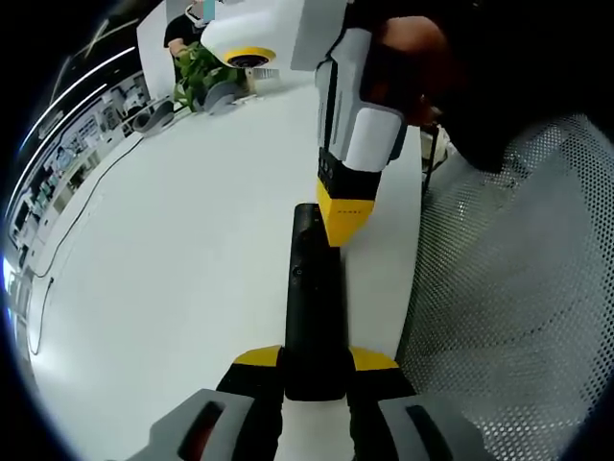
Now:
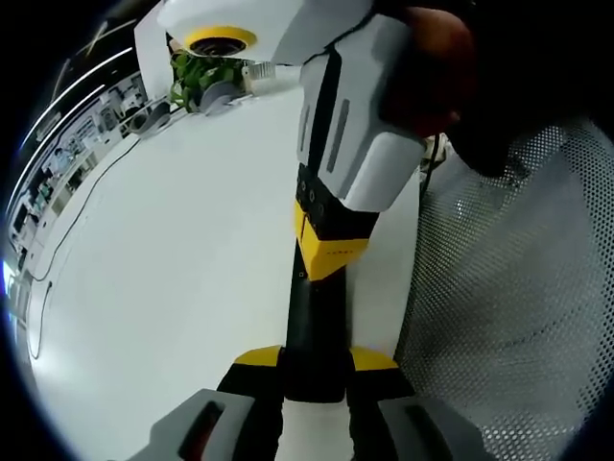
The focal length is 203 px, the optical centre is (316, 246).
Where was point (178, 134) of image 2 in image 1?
[182, 133]
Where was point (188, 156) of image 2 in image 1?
[192, 154]
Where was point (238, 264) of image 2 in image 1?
[242, 259]
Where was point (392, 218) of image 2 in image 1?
[395, 216]
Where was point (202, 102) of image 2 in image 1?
[206, 101]
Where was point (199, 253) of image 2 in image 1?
[203, 248]
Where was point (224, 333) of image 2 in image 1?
[228, 327]
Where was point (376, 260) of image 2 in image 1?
[379, 256]
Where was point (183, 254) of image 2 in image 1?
[187, 249]
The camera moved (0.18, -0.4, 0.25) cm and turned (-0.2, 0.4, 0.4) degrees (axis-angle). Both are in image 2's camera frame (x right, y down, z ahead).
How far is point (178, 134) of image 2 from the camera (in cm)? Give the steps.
In image 1: (182, 133)
Lens distortion: too large to triangulate
Estimated depth ~ 33.9 cm
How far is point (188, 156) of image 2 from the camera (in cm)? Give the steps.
In image 1: (192, 154)
Lens distortion: too large to triangulate
Estimated depth ~ 26.9 cm
